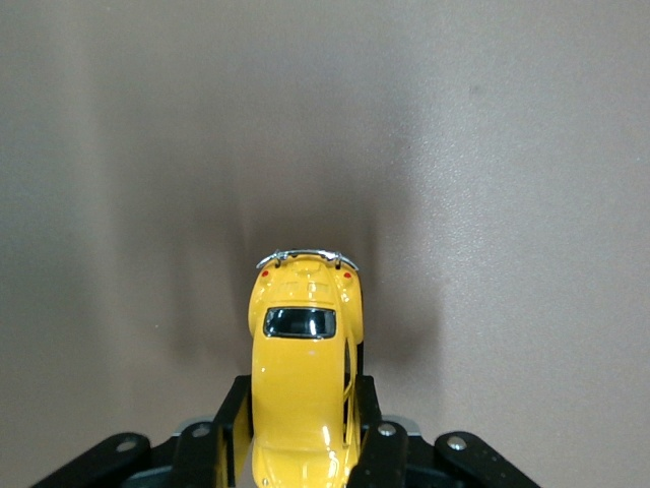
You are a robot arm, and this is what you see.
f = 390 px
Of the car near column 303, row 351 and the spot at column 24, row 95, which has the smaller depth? car near column 303, row 351
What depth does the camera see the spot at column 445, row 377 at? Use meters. 0.17
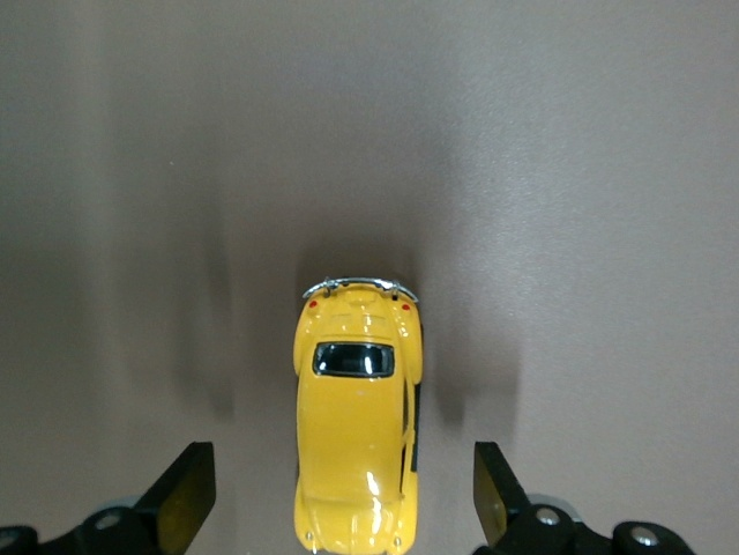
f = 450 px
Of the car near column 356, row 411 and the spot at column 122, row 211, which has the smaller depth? car near column 356, row 411
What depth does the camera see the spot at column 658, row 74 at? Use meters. 0.15
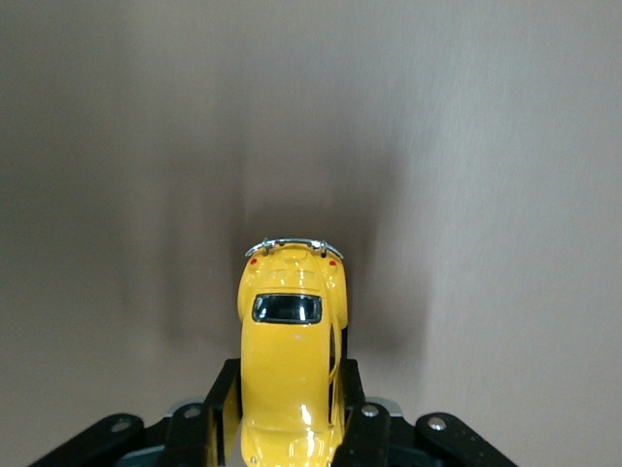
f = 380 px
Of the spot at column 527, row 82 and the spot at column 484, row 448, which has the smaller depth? spot at column 484, row 448
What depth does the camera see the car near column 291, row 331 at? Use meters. 0.14
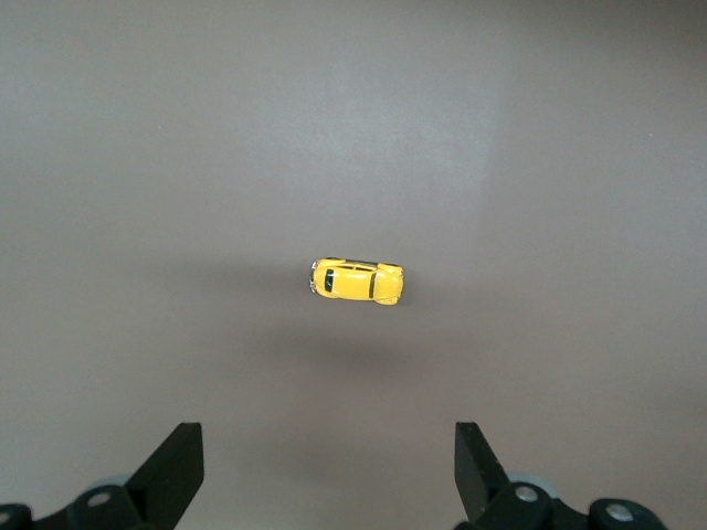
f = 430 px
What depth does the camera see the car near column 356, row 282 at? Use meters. 0.48
